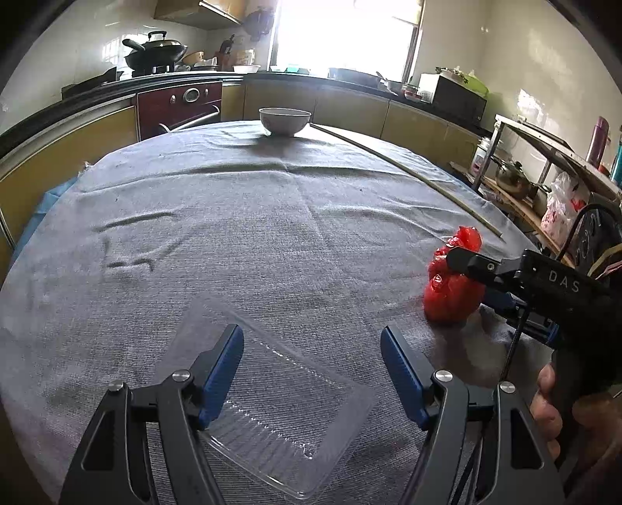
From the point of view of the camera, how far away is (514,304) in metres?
0.144

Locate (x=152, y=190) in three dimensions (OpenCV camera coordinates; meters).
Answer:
(-0.201, -0.098, 0.246)

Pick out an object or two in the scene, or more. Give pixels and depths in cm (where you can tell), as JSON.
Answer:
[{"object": "white bowl", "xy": [285, 121], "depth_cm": 41.9}, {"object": "clear plastic tray", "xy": [272, 396]}, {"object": "red bag", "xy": [447, 295], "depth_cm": 15.2}, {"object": "long pale stick", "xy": [408, 171], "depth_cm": 41.7}, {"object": "grey tablecloth", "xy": [233, 218], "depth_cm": 22.2}]

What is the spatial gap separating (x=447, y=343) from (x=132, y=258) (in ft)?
0.868

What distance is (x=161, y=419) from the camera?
4.9 centimetres

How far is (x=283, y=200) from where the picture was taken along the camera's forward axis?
25.7 cm

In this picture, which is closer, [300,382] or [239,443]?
[239,443]

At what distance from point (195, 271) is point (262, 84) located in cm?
140.5

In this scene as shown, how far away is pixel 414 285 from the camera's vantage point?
19.2 cm

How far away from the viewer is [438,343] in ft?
0.497

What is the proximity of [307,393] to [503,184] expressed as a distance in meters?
1.071

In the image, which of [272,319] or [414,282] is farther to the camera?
[414,282]

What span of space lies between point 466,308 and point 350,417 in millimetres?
111

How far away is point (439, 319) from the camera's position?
0.160 metres

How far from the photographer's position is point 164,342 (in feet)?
0.404

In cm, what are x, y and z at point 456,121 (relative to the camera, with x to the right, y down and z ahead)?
(96.3, -95.9, 114.0)

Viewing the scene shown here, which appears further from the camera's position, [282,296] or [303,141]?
[303,141]

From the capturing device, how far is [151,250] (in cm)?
17.5
